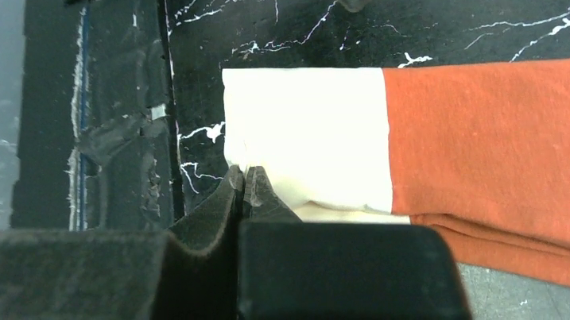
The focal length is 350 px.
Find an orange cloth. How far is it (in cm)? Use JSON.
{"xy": [494, 121], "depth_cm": 13.7}
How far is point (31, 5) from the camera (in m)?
0.286
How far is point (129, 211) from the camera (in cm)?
19.6
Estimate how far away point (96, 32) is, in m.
0.251
